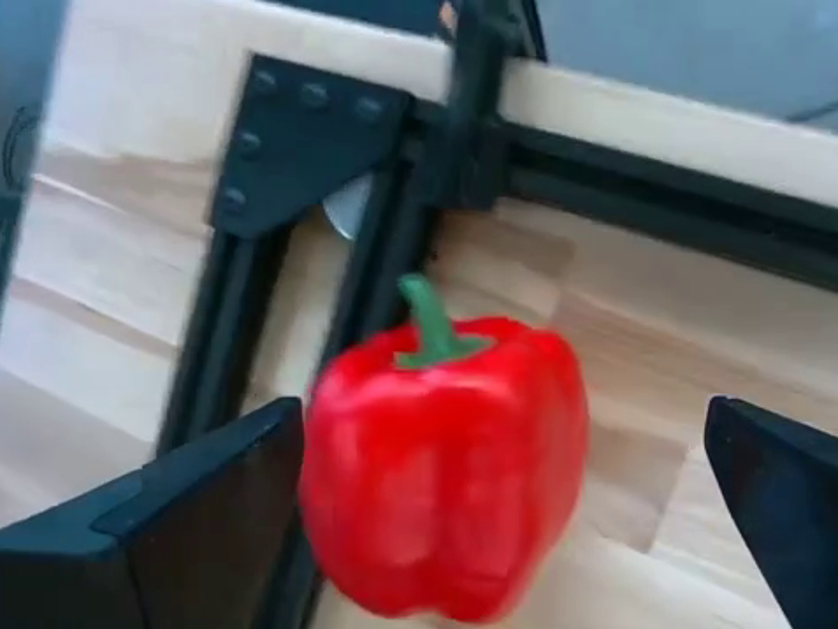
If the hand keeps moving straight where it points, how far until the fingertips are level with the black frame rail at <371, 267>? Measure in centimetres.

approximately 9.0 centimetres

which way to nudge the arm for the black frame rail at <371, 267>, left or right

left

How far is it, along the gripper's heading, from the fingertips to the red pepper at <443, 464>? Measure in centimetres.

approximately 1.6 centimetres

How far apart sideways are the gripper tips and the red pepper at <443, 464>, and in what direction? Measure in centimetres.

left: 1.3 centimetres

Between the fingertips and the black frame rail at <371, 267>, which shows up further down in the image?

the fingertips

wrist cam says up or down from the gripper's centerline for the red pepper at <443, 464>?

down

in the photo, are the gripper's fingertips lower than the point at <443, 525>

no

